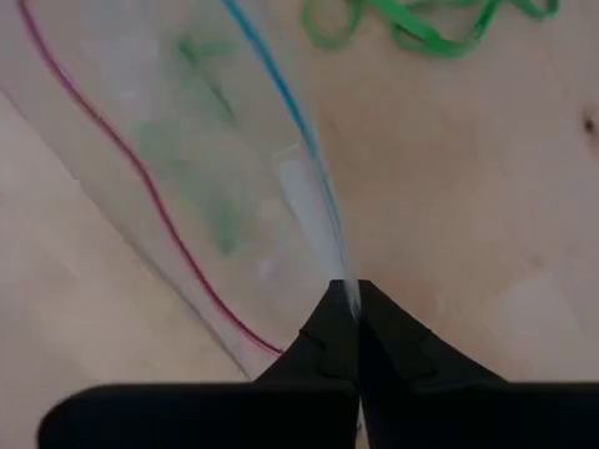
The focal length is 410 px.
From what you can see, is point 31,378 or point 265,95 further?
point 31,378

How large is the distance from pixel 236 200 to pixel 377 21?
10.5cm

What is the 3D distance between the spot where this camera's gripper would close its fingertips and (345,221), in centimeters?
9.6

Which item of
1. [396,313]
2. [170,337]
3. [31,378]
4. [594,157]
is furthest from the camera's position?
[31,378]

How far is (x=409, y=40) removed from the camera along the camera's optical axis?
0.561 ft

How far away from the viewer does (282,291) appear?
220mm

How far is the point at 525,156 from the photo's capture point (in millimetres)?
178

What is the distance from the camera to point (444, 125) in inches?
7.08

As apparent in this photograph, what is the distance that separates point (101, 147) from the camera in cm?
21.1

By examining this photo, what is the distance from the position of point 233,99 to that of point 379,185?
8.0cm

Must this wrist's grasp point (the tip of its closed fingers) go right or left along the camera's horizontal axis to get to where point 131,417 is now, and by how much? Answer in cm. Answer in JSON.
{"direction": "left", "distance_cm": 3.1}

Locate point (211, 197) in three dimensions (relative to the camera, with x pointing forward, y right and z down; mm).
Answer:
(210, -45, -14)

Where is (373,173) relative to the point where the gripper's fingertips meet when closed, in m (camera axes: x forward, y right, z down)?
(0.084, 0.019, -0.044)

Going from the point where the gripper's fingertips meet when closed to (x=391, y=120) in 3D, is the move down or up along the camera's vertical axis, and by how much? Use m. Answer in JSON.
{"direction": "up", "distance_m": 0.068}

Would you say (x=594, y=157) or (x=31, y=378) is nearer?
(x=594, y=157)

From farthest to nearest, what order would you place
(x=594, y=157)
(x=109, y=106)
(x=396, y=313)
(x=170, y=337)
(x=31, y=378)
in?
(x=31, y=378)
(x=170, y=337)
(x=109, y=106)
(x=594, y=157)
(x=396, y=313)

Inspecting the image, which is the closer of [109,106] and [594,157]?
[594,157]

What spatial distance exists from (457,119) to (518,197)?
0.048 meters

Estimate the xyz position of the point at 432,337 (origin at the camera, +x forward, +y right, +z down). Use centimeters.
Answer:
(7.2, 2.4, 2.0)

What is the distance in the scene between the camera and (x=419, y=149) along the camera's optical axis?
18.5 centimetres

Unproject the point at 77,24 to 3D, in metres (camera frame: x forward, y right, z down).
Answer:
(0.193, -0.103, -0.093)

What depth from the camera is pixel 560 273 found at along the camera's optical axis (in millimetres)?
193

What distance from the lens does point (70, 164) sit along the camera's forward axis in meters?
0.217

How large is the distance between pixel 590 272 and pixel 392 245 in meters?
0.099

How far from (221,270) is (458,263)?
0.125 meters

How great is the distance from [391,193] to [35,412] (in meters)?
0.280

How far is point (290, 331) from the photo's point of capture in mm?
228
